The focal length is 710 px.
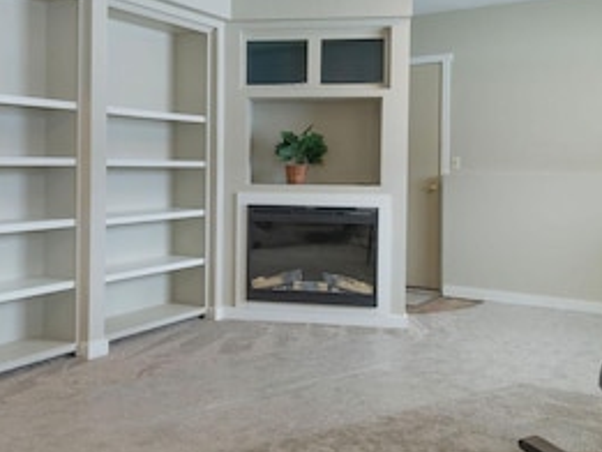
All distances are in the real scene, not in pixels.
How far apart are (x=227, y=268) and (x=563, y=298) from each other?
8.70 ft

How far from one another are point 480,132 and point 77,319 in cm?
373

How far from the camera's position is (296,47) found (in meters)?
4.91

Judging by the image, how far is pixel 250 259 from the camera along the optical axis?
16.3 ft

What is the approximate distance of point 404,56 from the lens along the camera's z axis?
4751 mm

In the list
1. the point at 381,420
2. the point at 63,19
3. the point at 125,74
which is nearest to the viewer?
the point at 381,420

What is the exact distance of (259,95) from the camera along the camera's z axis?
4898 mm

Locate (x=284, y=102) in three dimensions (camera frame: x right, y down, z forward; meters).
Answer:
(-0.14, -0.94, 5.30)

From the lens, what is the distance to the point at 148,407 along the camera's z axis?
10.4 feet

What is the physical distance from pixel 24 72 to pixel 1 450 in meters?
2.12

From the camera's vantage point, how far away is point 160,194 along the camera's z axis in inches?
193

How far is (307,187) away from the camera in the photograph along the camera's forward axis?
4929mm

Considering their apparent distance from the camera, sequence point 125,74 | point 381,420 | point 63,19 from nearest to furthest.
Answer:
point 381,420 < point 63,19 < point 125,74

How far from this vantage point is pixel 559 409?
3.42 meters

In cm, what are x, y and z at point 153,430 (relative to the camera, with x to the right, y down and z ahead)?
(-61, 83, 291)

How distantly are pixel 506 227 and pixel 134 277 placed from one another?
3079mm

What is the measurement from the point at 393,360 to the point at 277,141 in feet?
6.41

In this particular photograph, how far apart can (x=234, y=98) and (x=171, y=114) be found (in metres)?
0.52

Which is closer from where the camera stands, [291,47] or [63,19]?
[63,19]

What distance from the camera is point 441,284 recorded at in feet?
20.5

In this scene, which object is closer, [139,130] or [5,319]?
[5,319]

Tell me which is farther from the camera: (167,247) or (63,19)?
(167,247)

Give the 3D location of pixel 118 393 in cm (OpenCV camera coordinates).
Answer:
(-87, 78, 334)
